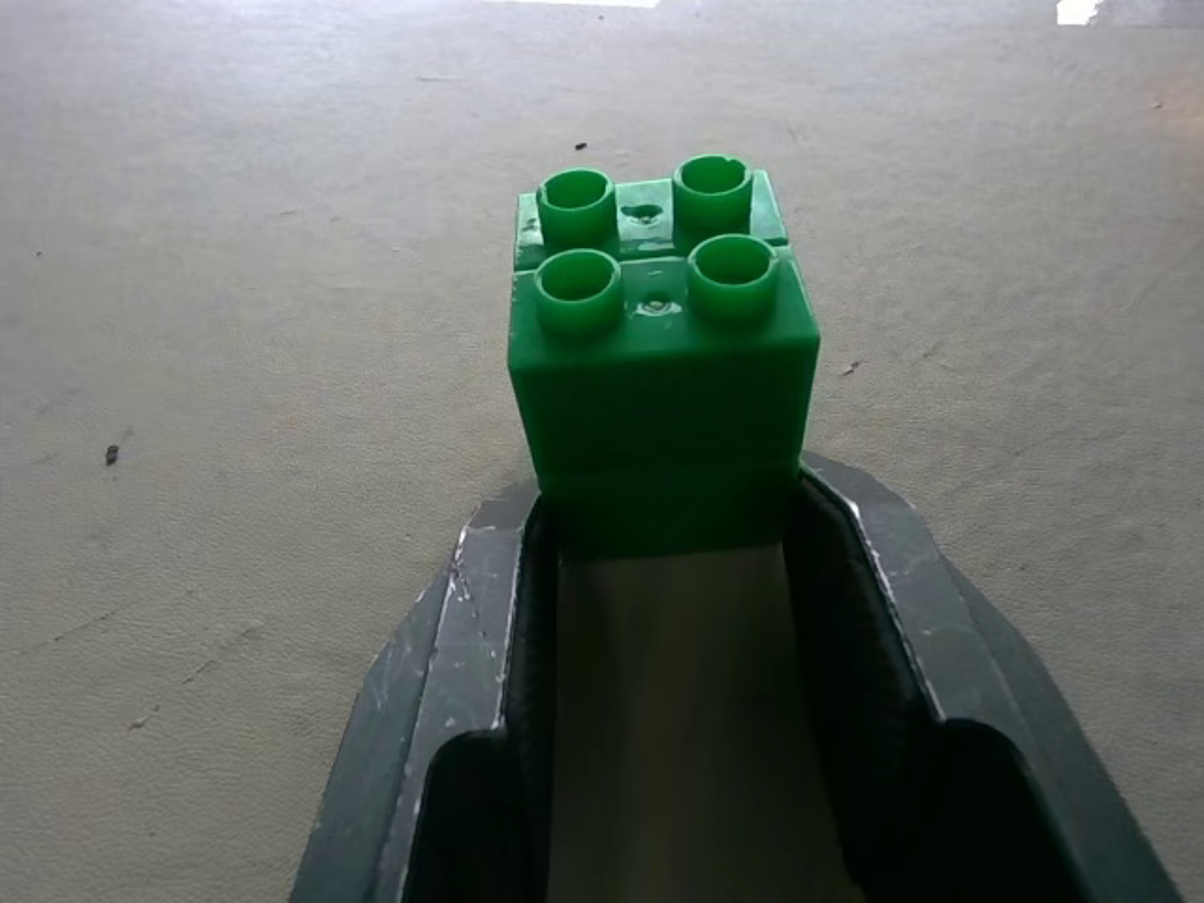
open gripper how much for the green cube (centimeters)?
3.1 centimetres

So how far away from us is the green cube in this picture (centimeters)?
7.5 centimetres

